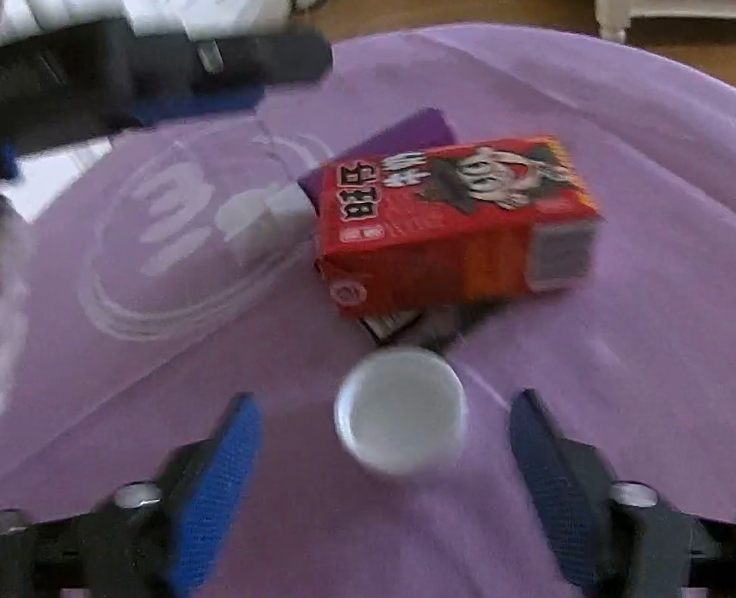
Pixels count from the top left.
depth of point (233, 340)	6.7 inches
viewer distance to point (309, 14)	77.7 inches
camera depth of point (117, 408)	6.5 inches
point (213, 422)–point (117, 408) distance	1.9 inches
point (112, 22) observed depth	2.8 inches
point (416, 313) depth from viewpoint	6.1 inches
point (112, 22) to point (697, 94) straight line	9.9 inches
